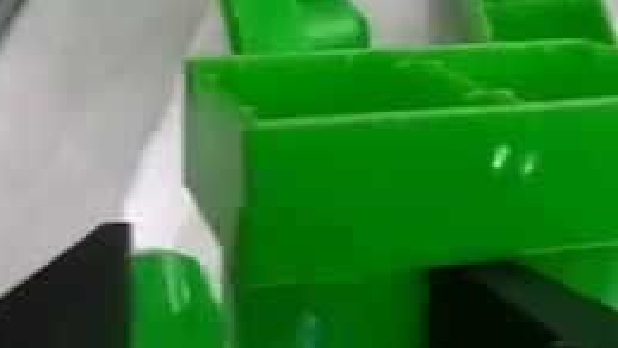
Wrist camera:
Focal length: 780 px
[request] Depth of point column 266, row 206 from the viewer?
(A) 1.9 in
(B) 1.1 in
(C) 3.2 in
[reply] C
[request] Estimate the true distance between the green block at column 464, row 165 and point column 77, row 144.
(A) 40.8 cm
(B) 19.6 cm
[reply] B
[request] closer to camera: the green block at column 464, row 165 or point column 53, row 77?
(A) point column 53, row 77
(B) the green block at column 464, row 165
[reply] B
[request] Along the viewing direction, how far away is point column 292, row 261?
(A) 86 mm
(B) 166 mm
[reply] A
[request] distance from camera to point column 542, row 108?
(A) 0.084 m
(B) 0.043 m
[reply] A
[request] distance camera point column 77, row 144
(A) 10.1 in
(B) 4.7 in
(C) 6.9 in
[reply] A
